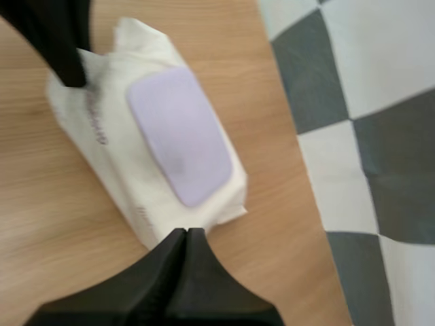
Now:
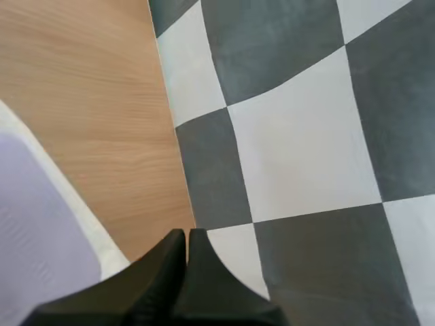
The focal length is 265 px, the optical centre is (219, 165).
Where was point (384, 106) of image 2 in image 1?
out of view
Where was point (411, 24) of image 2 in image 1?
out of view
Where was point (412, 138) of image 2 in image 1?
out of view
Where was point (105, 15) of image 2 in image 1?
out of view
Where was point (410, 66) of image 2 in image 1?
out of view
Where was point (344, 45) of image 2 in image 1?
out of view
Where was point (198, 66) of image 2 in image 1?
out of view
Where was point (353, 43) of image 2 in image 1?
out of view
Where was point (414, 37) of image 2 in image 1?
out of view
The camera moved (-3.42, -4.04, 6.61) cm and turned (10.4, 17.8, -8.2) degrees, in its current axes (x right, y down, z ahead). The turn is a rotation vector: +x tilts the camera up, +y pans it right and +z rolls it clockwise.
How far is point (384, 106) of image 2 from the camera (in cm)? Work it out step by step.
In image 1: out of view, so can't triangulate
Estimated depth ≈ 24.7 cm
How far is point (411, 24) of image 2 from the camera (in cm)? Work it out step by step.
In image 1: out of view, so can't triangulate
Estimated depth ≈ 23.9 cm
